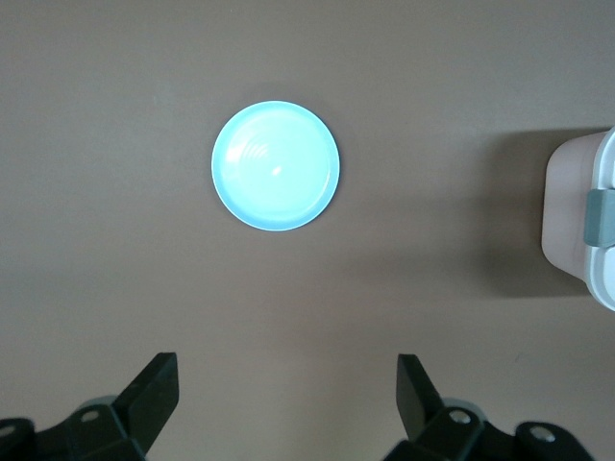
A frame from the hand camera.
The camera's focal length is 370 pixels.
pixel (95, 253) depth estimate = 22.9 inches
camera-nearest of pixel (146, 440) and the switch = not found
blue plate pixel = (276, 166)
